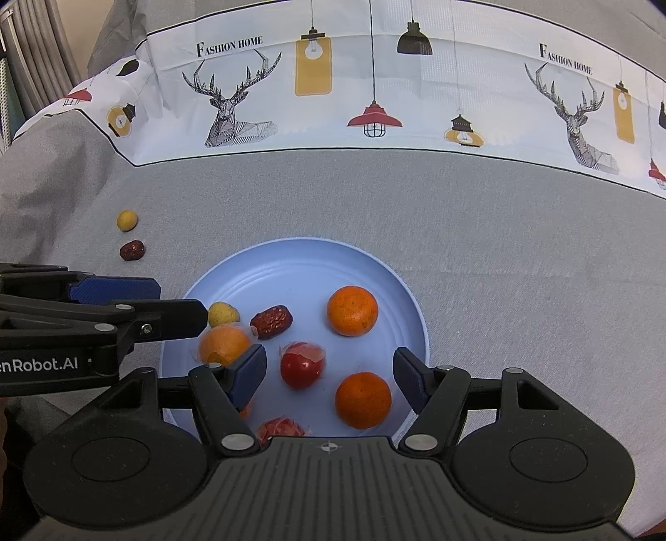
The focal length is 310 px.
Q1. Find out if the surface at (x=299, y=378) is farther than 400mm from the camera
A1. no

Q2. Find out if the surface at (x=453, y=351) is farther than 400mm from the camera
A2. no

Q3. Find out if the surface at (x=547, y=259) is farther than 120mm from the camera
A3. yes

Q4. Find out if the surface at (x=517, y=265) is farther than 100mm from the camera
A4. yes

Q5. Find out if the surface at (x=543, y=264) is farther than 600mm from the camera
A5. no

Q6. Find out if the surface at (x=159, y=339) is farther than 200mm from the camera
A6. no

